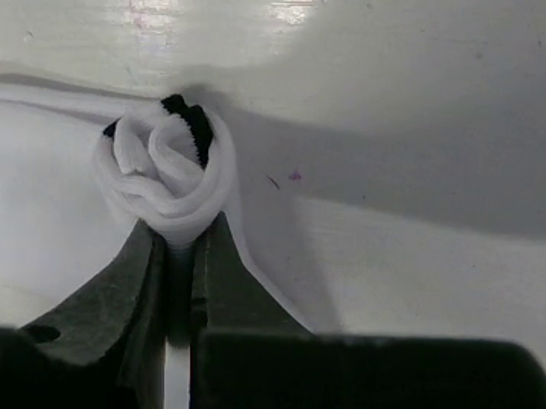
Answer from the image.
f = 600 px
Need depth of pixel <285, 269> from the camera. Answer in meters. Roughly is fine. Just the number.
0.18
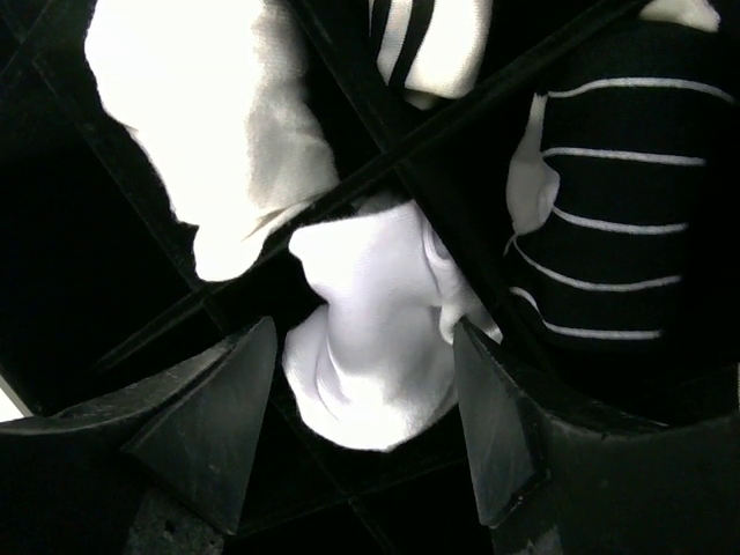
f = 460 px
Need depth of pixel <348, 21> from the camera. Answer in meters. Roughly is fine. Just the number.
0.13
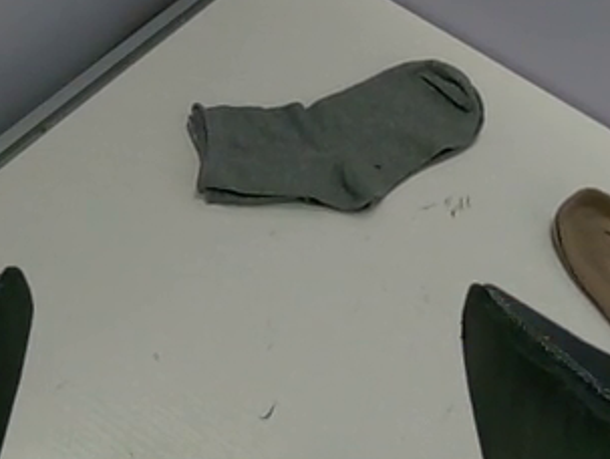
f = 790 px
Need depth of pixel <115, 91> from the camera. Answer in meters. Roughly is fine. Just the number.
0.54
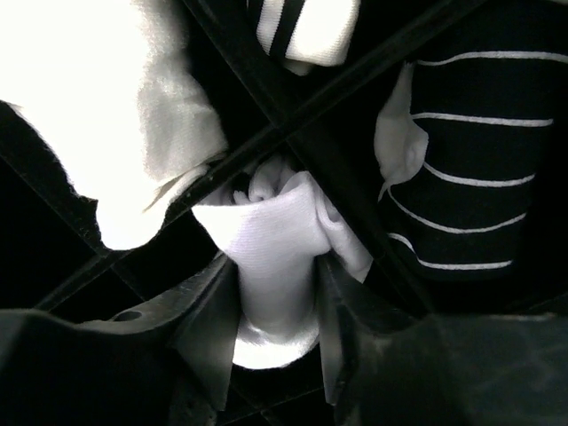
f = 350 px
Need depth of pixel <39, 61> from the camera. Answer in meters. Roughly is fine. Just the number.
0.10
